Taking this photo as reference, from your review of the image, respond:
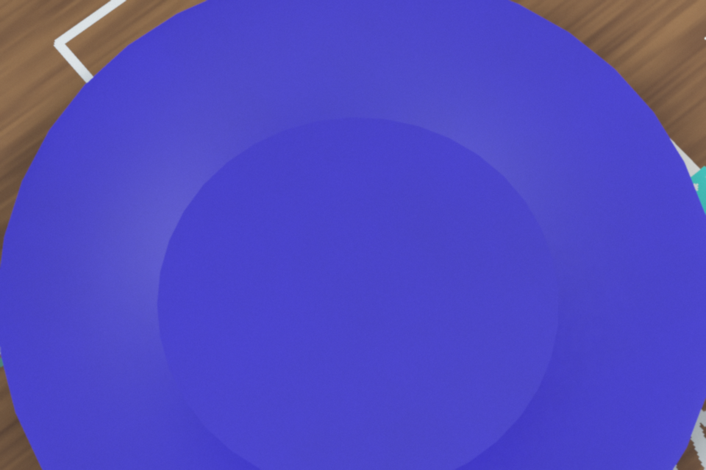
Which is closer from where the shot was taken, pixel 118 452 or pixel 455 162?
pixel 118 452

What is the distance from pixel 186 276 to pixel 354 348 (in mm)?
48

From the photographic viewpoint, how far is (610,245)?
0.541 m

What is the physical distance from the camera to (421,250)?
0.547 metres

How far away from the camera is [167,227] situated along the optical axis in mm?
549

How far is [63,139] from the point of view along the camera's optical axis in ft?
1.798

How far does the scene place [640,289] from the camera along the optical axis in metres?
0.536

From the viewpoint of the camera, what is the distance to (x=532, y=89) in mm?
557

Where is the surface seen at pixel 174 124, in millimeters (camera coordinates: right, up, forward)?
(-47, 29, 554)

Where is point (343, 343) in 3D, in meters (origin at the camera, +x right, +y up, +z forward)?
(-0.003, -0.028, 0.537)

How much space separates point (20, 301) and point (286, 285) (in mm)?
68

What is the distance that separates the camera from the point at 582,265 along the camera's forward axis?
54.3 cm

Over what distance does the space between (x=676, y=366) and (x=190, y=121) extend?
0.141 metres

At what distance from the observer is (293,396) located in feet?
1.745

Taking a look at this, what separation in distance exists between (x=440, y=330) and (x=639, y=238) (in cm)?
5.6

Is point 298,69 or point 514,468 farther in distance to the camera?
point 298,69

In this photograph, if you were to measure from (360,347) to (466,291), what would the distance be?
3.1 centimetres

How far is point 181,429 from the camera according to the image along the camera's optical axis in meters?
0.526

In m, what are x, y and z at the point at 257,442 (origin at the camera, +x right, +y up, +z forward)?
(-0.024, -0.052, 0.527)

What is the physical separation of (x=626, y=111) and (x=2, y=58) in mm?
168
